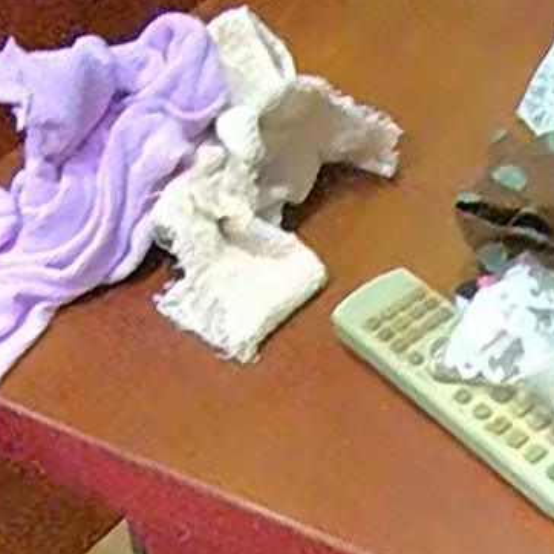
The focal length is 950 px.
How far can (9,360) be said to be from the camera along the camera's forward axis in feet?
1.348

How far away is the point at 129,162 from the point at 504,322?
18.2 cm

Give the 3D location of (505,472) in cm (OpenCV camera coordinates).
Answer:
(7.8, 6.6, 31.9)

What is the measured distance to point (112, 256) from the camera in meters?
0.431

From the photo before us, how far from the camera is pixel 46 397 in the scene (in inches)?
17.13

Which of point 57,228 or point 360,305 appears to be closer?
point 360,305

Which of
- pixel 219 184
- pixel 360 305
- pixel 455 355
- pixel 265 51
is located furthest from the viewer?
pixel 265 51

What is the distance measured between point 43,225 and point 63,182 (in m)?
0.022

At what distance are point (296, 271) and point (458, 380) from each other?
0.316 feet

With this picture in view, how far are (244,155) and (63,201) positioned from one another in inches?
3.37

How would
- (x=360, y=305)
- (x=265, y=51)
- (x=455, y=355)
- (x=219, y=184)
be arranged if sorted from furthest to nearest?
(x=265, y=51) → (x=219, y=184) → (x=360, y=305) → (x=455, y=355)

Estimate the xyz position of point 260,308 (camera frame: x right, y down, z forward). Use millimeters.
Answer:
(-6, 13, 396)

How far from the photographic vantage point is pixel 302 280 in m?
0.406

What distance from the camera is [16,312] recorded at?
42.2 cm

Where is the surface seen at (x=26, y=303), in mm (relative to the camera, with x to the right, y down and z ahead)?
(-109, 11, 423)

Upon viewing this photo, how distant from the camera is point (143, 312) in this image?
456 mm

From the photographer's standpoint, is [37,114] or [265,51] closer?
[37,114]

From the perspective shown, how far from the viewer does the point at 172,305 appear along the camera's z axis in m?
0.419

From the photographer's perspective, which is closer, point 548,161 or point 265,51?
point 548,161

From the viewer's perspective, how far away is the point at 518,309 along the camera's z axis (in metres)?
0.338

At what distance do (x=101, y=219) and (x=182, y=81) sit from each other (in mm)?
73

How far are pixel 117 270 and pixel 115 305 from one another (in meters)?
0.019

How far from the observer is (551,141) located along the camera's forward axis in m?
0.402
